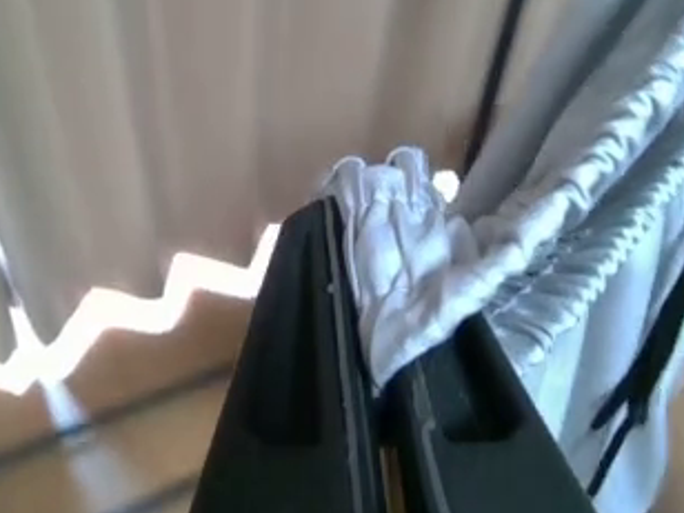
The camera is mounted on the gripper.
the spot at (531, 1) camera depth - 121.8 cm
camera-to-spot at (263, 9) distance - 96.3 cm
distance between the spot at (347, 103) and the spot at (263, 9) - 24.3 cm
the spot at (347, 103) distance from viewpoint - 116.2 cm
